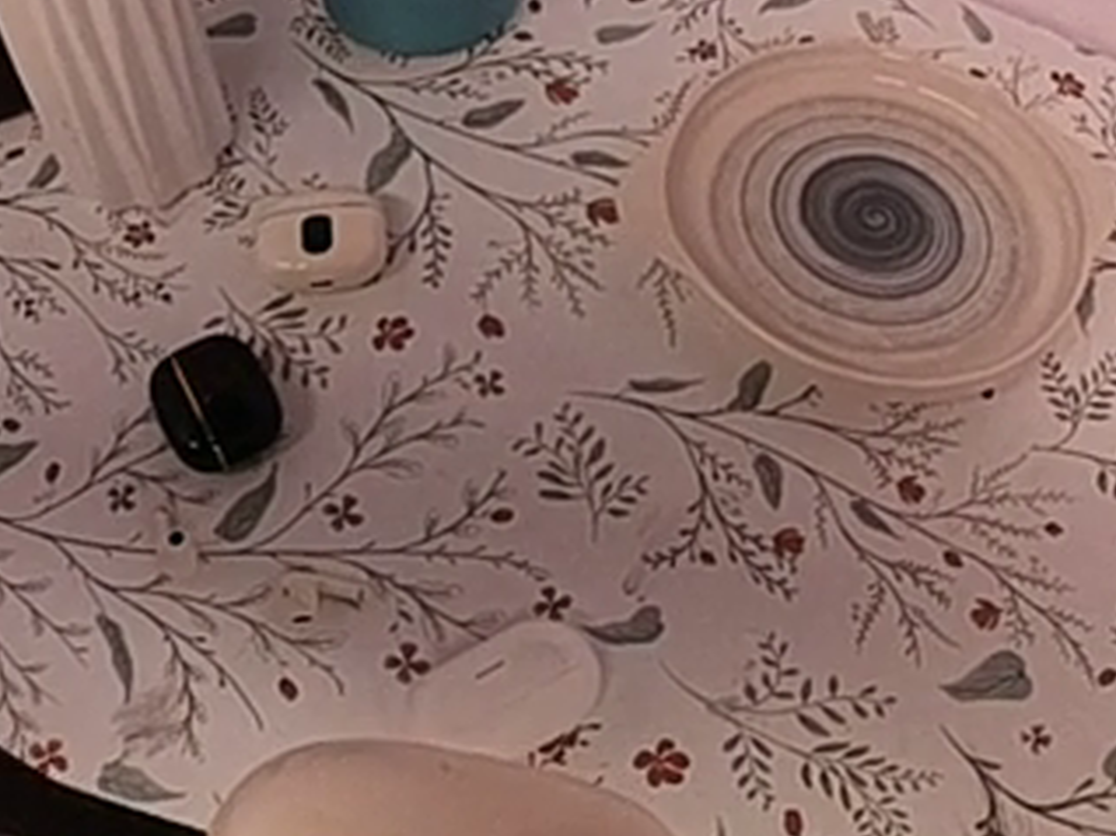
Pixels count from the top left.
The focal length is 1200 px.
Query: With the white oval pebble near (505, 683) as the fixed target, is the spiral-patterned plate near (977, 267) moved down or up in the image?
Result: Down
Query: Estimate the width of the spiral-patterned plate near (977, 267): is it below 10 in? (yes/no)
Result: Yes
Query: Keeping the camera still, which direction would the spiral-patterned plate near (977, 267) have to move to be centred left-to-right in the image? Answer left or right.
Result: Left
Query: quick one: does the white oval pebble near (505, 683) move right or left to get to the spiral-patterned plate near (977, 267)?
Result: Right
